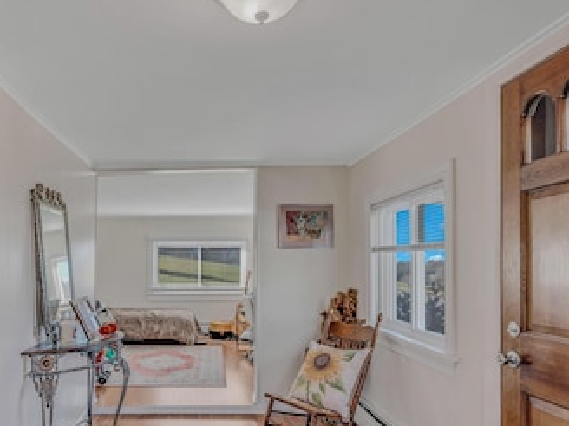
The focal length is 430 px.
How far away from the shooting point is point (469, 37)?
1.95 m

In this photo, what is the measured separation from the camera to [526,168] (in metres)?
2.00

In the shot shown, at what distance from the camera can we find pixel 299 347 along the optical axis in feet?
12.5

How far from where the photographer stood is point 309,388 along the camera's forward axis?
3.05 meters

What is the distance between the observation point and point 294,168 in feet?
13.2

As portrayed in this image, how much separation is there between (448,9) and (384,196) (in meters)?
1.75

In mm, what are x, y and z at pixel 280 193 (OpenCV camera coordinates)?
(-88, -156, 3949)

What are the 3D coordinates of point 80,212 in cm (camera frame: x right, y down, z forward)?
(-164, -1, 319)

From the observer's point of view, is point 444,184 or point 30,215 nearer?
point 30,215

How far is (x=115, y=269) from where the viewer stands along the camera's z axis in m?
7.74

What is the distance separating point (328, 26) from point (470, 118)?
1.04 m

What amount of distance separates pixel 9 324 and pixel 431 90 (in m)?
2.46

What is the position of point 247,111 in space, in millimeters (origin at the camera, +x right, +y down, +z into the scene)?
(-252, -578, 2598)

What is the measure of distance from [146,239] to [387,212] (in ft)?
18.2

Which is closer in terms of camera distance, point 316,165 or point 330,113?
point 330,113

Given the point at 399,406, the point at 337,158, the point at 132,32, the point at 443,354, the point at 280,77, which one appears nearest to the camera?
the point at 132,32

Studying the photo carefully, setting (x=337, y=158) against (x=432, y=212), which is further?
(x=337, y=158)

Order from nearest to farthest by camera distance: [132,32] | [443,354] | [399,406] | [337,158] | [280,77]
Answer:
[132,32] → [280,77] → [443,354] → [399,406] → [337,158]

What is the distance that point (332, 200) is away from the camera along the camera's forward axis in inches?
159

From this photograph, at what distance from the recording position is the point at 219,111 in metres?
2.57

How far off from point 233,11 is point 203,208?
5876 mm

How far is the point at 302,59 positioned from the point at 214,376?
3.91 metres

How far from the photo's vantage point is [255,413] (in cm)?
360
